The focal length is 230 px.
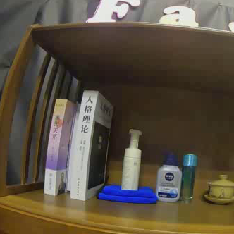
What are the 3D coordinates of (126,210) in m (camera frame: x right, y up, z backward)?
(0.010, -0.204, -0.410)

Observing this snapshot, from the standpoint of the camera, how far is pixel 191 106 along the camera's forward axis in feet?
2.24

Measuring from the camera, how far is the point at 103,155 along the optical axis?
60.8 centimetres

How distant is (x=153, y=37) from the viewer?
0.43 meters

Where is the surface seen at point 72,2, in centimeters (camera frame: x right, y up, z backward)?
(-34.7, 84.2, -130.4)

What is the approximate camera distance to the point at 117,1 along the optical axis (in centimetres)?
136.8

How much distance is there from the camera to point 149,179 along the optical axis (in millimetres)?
653

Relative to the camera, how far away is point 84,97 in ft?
1.71

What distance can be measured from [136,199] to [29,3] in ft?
4.33

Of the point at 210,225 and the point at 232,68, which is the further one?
the point at 232,68

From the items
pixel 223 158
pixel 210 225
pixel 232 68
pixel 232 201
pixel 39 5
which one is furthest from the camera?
pixel 39 5

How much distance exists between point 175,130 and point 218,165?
182 mm

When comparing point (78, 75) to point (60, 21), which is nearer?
point (78, 75)

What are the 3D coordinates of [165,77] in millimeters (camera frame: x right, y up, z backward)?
(130, 129, -624)

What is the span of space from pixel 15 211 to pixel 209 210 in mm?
392

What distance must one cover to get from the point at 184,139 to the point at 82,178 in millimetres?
342

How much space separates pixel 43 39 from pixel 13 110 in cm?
19.0

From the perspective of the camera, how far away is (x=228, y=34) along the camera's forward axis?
365 millimetres

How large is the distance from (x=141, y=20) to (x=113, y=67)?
0.92 m

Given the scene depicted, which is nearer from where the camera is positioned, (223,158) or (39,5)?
(223,158)

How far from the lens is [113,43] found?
475 millimetres

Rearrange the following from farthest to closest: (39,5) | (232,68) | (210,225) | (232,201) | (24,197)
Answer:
(39,5) > (232,201) > (232,68) > (24,197) > (210,225)

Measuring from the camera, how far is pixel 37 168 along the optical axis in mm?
518
